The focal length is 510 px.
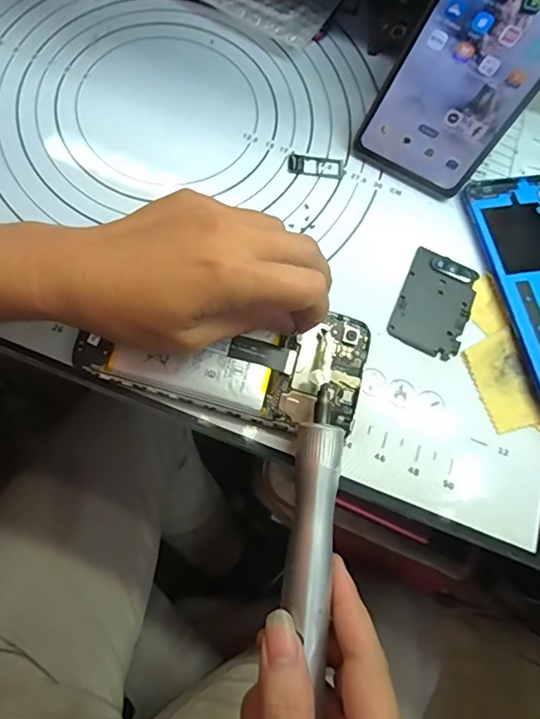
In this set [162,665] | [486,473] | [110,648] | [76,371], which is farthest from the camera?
[162,665]

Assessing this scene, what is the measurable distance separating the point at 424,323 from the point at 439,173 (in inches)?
3.98

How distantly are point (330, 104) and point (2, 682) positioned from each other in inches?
20.27

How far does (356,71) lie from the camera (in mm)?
372

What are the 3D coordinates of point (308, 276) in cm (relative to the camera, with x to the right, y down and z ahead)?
(1.7, -4.1, 24.4)

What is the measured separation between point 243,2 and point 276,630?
0.39m

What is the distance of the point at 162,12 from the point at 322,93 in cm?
13.3

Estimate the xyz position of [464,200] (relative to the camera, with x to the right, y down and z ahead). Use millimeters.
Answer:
(128, -109, 353)

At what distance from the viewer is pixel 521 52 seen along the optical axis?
0.28 meters

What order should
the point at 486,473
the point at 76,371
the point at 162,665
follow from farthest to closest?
the point at 162,665
the point at 486,473
the point at 76,371

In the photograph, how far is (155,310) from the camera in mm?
233

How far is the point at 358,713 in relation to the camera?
0.739 ft

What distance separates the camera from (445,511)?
0.30 m

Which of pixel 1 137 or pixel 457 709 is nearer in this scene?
pixel 1 137

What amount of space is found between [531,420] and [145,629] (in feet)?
1.42

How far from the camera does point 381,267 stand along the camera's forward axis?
33.4 centimetres

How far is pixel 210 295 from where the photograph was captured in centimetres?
23.3

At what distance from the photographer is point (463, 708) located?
102.7 centimetres

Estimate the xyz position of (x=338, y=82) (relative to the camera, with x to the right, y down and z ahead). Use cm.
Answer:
(4.9, -20.5, 36.8)

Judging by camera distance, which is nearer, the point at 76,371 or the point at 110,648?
the point at 76,371

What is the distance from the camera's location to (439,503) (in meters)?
0.30

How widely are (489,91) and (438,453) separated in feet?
0.69

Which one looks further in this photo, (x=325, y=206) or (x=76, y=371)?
(x=325, y=206)
